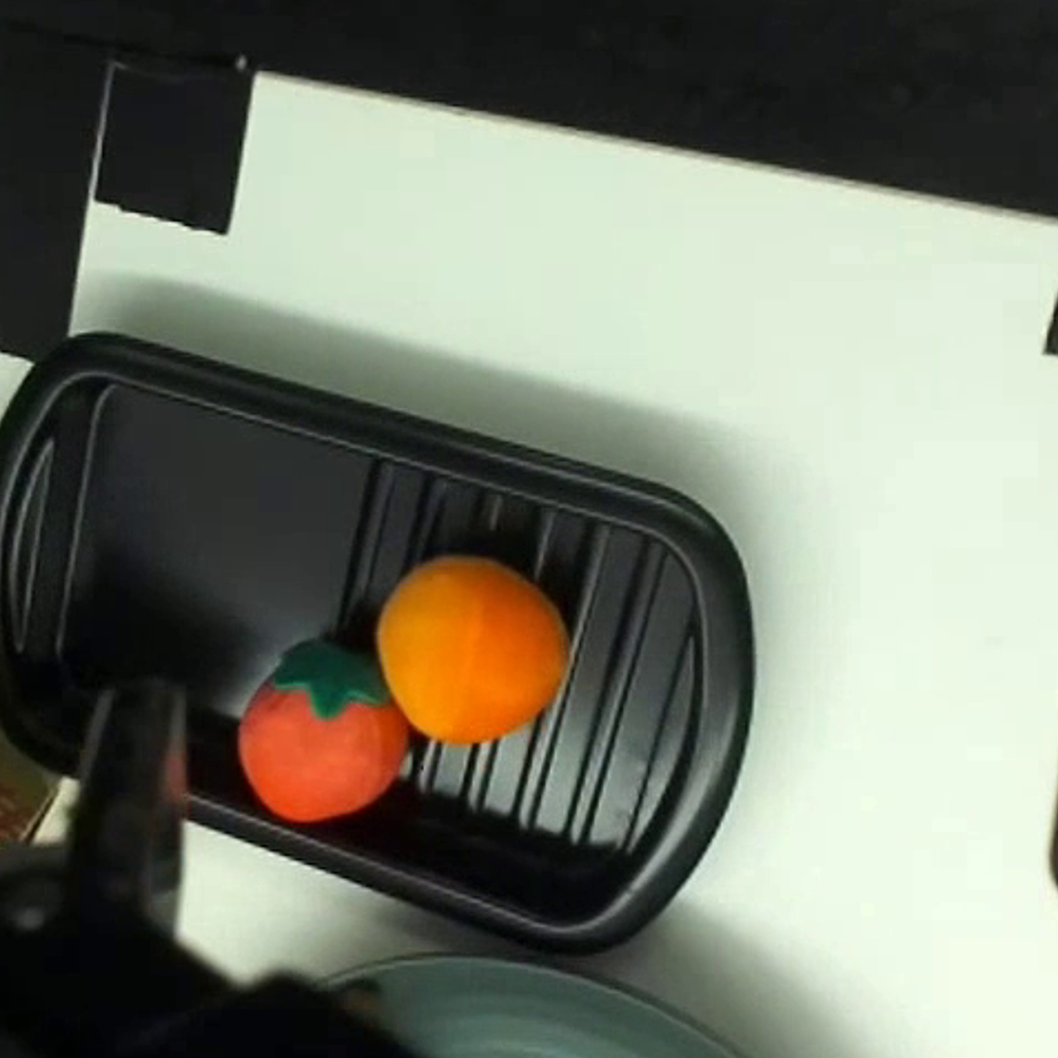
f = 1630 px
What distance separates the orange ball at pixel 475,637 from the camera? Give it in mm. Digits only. 472
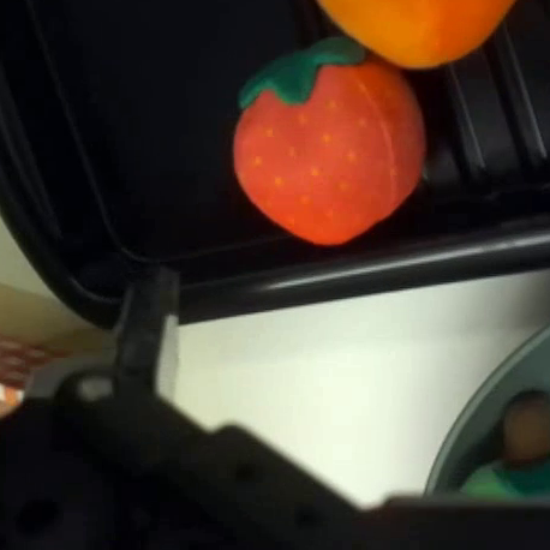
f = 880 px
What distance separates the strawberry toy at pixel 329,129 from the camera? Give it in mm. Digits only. 217
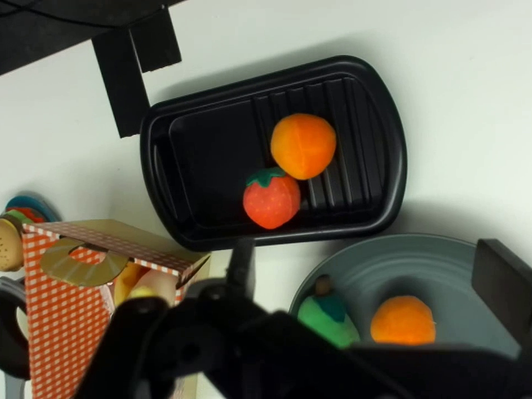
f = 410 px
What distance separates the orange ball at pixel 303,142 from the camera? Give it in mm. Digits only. 329
